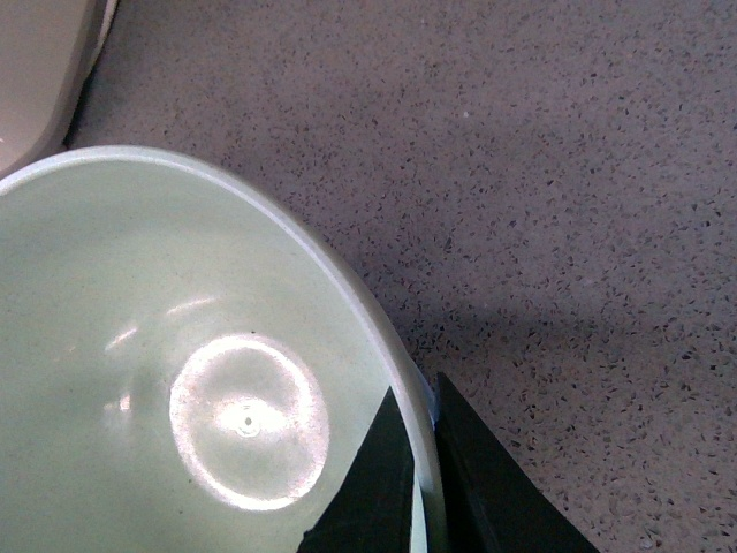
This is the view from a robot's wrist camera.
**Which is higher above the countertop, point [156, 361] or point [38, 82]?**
point [156, 361]

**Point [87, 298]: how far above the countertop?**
8.5 centimetres

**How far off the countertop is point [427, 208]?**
0.0 centimetres

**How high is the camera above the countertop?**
19.0 centimetres

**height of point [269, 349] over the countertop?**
5.6 centimetres

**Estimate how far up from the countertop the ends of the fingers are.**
8.9 centimetres

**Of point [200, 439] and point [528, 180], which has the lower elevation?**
point [528, 180]

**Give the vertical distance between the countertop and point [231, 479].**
4.7 centimetres

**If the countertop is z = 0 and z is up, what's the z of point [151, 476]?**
5.3 centimetres

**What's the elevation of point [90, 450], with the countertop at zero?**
6.4 centimetres

